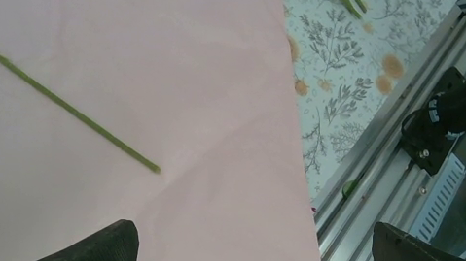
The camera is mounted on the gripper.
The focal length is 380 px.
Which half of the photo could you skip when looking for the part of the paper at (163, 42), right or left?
Right
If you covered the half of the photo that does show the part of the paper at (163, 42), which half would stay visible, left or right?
Right
